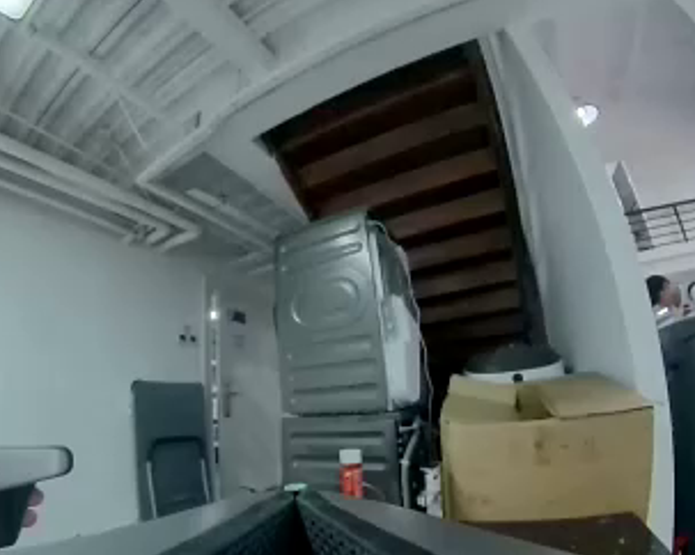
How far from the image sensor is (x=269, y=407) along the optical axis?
317.3 centimetres

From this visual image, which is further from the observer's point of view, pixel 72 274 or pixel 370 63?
pixel 72 274

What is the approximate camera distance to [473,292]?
8.673ft

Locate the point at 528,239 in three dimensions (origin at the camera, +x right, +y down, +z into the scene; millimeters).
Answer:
(1329, -293, 2438)

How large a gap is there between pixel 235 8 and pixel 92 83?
880mm

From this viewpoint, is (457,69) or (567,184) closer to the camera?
(567,184)

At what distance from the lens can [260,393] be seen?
3126mm

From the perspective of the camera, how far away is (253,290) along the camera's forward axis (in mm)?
3498

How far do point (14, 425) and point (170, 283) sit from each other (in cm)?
156.9

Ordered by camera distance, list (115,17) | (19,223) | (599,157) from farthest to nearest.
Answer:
(19,223), (115,17), (599,157)

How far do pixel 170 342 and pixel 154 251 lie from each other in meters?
0.760

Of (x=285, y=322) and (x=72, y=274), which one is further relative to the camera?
(x=72, y=274)

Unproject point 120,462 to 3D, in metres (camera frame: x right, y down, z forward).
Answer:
(-1.461, 1.182, 1.770)

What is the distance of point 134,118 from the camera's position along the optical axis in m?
1.760

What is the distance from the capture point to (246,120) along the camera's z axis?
1724mm

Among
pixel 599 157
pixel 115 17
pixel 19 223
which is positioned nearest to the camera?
pixel 599 157

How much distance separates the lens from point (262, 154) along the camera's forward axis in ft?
6.528

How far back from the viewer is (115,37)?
1296 mm

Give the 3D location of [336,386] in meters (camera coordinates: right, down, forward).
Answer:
(-0.041, 0.429, 1.320)

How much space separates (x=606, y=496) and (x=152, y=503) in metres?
2.370

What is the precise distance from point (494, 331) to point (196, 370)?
247.4cm

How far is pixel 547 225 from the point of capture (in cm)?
188.6

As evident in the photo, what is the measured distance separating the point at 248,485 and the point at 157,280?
6.339ft
